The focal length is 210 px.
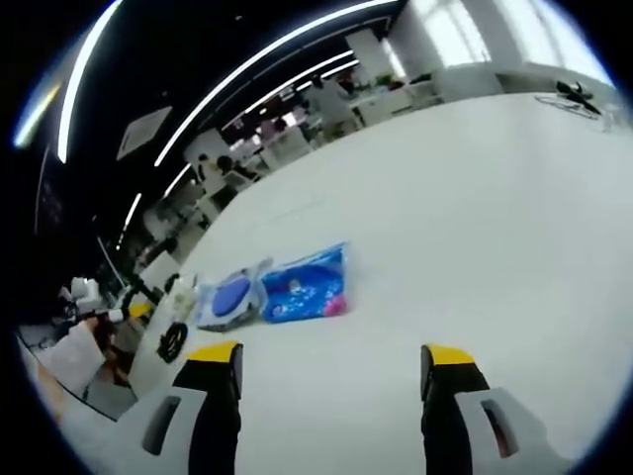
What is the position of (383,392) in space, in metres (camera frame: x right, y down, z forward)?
(0.047, 0.122, 0.140)

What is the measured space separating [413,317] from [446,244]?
97 millimetres

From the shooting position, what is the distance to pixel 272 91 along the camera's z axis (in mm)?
3659

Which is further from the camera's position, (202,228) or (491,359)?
(202,228)

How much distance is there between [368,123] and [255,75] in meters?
3.129

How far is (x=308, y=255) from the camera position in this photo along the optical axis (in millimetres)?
335

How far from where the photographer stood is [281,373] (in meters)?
0.198

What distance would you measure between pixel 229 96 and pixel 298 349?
530.8 centimetres

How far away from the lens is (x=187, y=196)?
4099 millimetres

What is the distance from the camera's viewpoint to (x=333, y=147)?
82.6cm

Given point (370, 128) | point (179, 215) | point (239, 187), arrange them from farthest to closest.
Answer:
point (179, 215), point (239, 187), point (370, 128)

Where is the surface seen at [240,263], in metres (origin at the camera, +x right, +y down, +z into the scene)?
(-0.196, 0.039, 0.446)

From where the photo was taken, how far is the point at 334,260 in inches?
9.90

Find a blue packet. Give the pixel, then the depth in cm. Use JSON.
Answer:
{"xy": [305, 284], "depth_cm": 27.3}

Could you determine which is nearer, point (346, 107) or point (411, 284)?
point (411, 284)

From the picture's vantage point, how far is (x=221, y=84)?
102.35 inches

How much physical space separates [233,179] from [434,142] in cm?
289.6

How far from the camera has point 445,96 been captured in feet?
6.011
